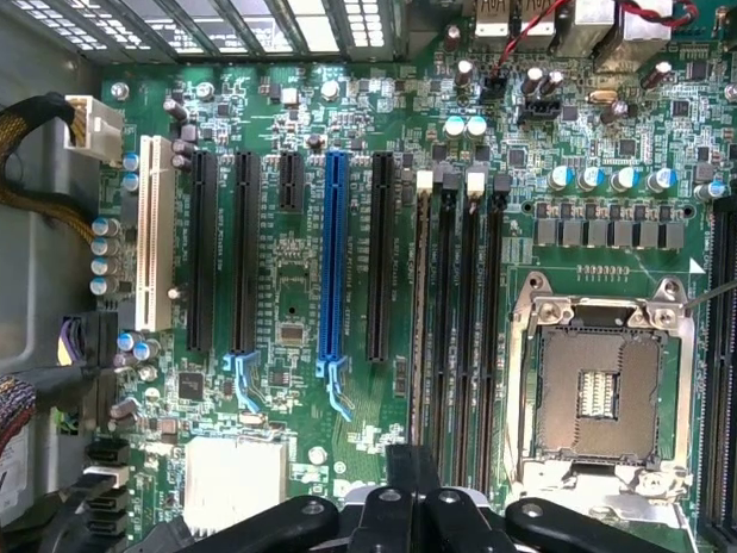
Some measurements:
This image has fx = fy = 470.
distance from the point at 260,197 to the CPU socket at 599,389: 0.173 m
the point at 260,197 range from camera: 0.215 m
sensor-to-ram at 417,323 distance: 0.206 m
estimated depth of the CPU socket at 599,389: 0.200 m
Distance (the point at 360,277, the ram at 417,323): 0.033 m
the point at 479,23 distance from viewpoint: 0.189 m
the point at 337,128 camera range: 0.212 m
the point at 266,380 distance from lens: 0.216 m
